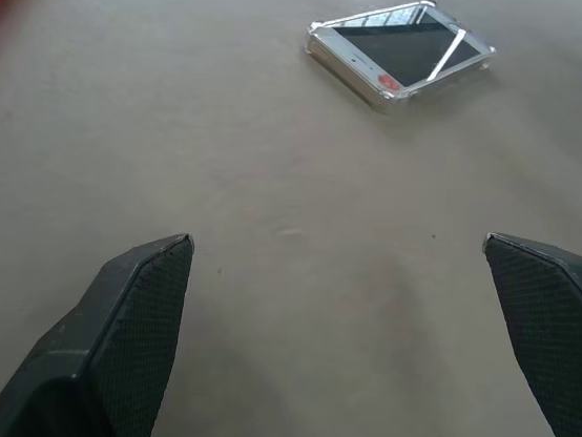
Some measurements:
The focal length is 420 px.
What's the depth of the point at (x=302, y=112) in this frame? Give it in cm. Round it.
18 centimetres
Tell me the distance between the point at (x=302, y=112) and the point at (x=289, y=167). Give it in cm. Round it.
4 centimetres
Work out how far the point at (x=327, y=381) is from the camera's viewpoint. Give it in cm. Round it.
11 centimetres
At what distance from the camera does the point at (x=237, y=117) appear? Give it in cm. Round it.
17 centimetres
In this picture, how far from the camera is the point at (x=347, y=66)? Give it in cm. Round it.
20 centimetres
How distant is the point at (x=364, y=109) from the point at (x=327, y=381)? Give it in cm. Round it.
13 centimetres
